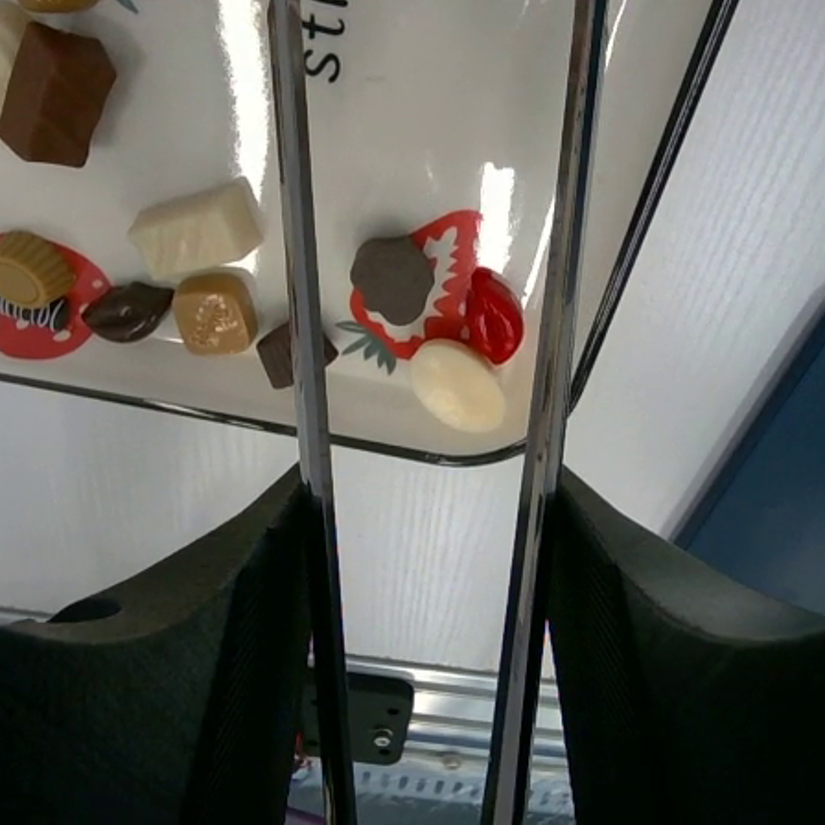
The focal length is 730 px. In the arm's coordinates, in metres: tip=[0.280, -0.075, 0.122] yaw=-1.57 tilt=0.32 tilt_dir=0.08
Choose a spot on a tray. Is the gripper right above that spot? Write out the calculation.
Tray: pixel (437, 41)
Spot straight below the gripper: (440, 282)
Gap right in the image ≈ -0.001 m
Gap up in the image ≈ 0.070 m
Image right, in the arm's axes = (cos(yaw), sin(yaw)) = (cos(-1.57), sin(-1.57)) = (0.001, -1.000)
Image up, in the arm's axes = (-sin(yaw), cos(yaw)) = (1.000, 0.001)
Move = gap right × image right + gap up × image up = -0.001 × (0.001, -1.000) + 0.070 × (1.000, 0.001) = (0.070, 0.001) m
Goal = tip + move = (0.280, -0.075) + (0.070, 0.001) = (0.350, -0.074) m
Distance to move = √(0.070² + 0.001²) = 0.070 m
Lined up (within 0.02 m)? 0.070 ≥ 0.02, so no
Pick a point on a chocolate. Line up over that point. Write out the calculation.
Chocolate: pixel (65, 74)
Spot straight below the gripper: (440, 282)
Gap right in the image ≈ -0.100 m
Gap up in the image ≈ 0.064 m
Image right, in the arm's axes = (cos(yaw), sin(yaw)) = (cos(-1.57), sin(-1.57)) = (0.001, -1.000)
Image up, in the arm's axes = (-sin(yaw), cos(yaw)) = (1.000, 0.001)
Move = gap right × image right + gap up × image up = -0.100 × (0.001, -1.000) + 0.064 × (1.000, 0.001) = (0.064, 0.100) m
Goal = tip + move = (0.280, -0.075) + (0.064, 0.100) = (0.344, 0.025) m
Distance to move = √(0.064² + 0.100²) = 0.119 m
Lined up before the move (within 0.02 m)? 0.119 ≥ 0.02, so no
